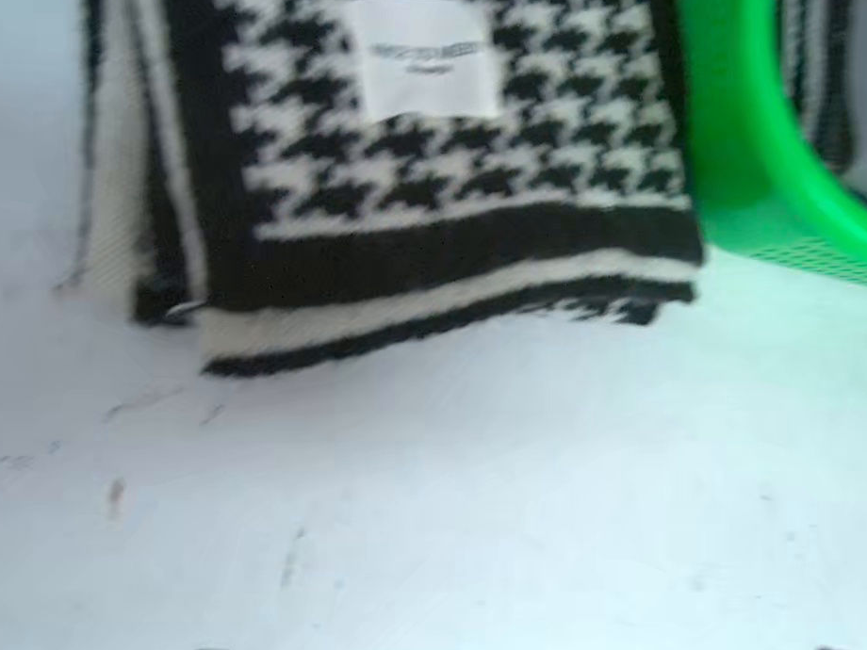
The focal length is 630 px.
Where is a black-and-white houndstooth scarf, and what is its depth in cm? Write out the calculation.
Position in the image: (396, 62)
Edge pixels: (90, 77), (680, 66)
Size in pixels = √((680 - 90)² + (77 - 66)²) = 590 px
Actual size ≈ 21.3 cm
Distance from the camera = focal length · actual size / size in pixels = 630 · 21.3 / 590 = 22.7 cm
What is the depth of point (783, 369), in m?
0.305
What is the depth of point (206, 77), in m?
0.183
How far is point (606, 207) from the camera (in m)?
0.225
